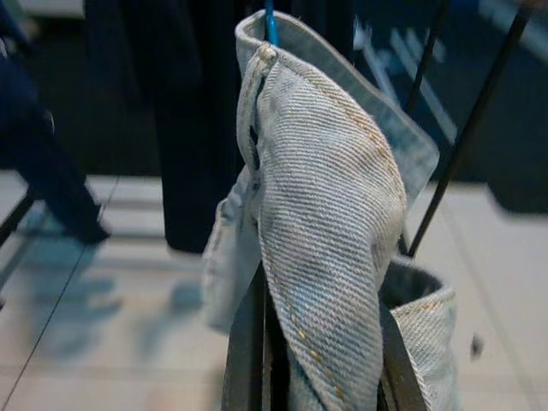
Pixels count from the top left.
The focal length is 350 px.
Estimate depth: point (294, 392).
6.1 cm.
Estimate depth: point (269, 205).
7.1 cm.
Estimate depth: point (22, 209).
100.9 cm.
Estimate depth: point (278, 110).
8.1 cm.
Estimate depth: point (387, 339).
6.5 cm.
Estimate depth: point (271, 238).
6.8 cm.
